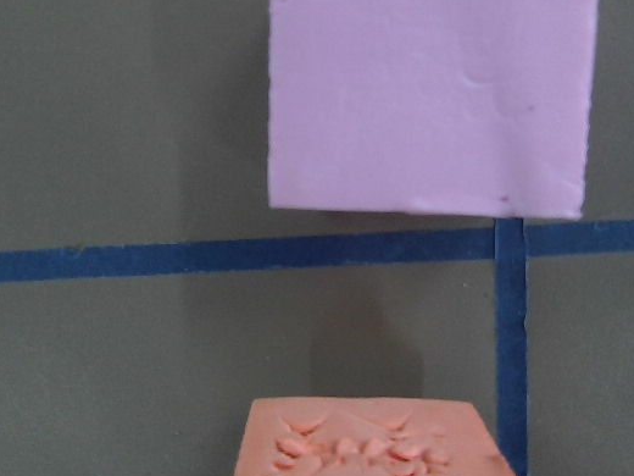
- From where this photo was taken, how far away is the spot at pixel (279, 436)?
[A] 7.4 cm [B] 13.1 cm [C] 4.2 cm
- B
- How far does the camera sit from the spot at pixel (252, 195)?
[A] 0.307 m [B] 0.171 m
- B
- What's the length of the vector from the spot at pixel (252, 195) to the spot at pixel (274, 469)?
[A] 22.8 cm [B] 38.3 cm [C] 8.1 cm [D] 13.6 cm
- C
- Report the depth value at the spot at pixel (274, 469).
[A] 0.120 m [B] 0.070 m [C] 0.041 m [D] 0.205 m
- A
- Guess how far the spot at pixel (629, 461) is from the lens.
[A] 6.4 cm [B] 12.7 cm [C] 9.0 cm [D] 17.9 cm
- D
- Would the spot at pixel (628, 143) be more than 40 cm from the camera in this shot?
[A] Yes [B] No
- B
